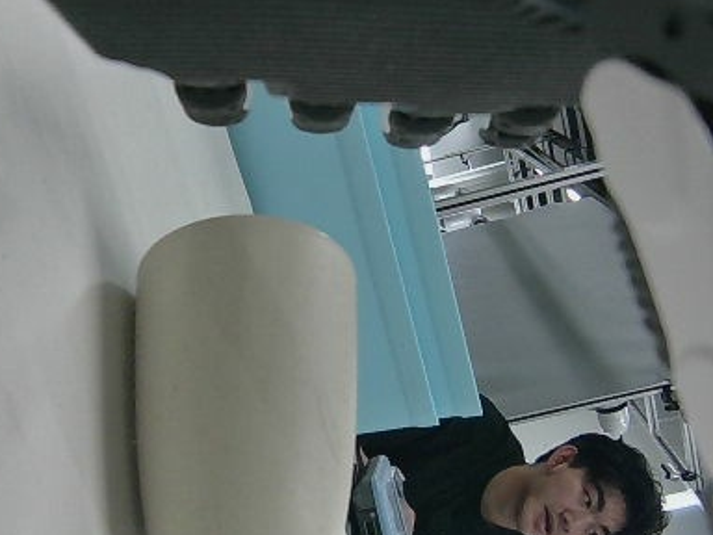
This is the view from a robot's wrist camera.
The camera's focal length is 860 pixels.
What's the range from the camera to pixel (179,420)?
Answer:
9.9 inches
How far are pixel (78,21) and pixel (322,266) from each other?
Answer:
7.7 inches
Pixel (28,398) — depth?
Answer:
8.4 inches
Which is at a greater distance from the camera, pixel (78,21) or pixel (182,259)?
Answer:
pixel (182,259)
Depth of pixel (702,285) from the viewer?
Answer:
3.2 inches
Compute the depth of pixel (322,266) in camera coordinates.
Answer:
11.1 inches
